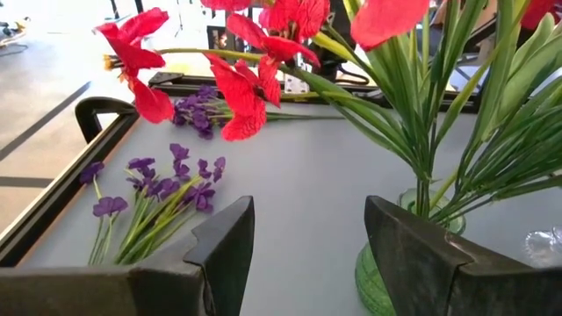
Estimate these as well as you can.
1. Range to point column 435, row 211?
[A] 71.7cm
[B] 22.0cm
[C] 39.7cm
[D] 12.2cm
B
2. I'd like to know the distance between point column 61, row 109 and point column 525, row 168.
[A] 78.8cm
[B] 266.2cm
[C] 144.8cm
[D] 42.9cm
B
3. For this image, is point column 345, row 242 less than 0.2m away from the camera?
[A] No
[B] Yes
A
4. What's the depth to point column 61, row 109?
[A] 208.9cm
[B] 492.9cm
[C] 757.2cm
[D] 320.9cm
A
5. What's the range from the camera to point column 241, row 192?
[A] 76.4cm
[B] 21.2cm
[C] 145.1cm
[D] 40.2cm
D
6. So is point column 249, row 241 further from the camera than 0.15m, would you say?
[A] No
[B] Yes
A
